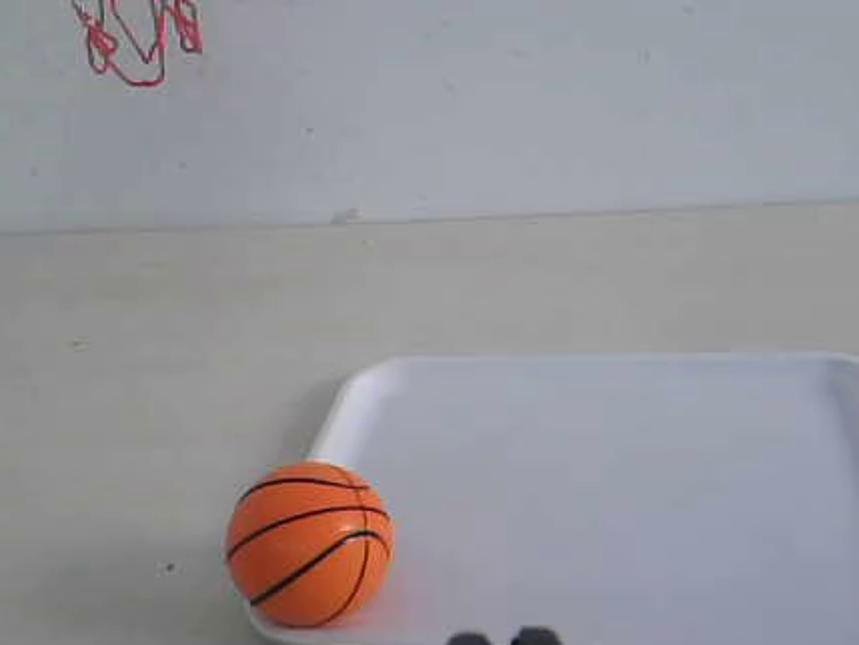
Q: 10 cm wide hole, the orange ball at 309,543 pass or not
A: yes
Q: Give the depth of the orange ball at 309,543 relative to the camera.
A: about 34 cm
